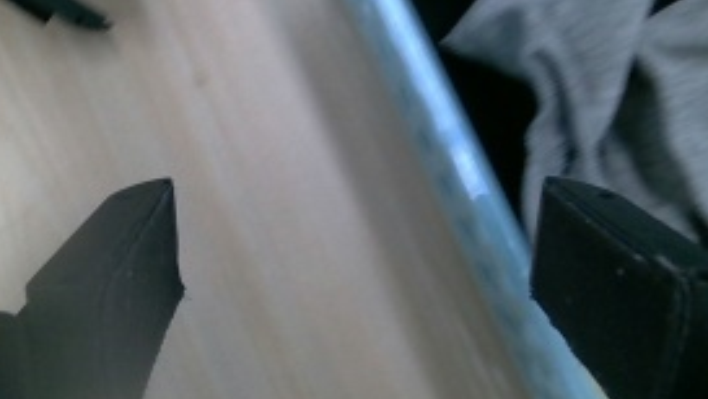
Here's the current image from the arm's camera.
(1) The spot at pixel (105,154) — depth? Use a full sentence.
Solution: The distance from the camera to the spot at pixel (105,154) is 8.1 in.
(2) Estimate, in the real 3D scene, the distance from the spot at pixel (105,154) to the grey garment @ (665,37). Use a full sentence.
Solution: In the real scene, the spot at pixel (105,154) and the grey garment @ (665,37) are separated by 7.5 in, point to point.
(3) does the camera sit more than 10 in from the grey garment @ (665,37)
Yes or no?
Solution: no
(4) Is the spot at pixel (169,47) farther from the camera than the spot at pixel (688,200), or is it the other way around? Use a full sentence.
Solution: Ranking the spot at pixel (169,47) and the spot at pixel (688,200) by depth, the farther comes out as the spot at pixel (169,47).
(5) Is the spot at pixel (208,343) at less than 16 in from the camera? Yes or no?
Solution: yes
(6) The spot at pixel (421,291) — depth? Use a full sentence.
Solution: The range from the camera to the spot at pixel (421,291) is 8.1 in.
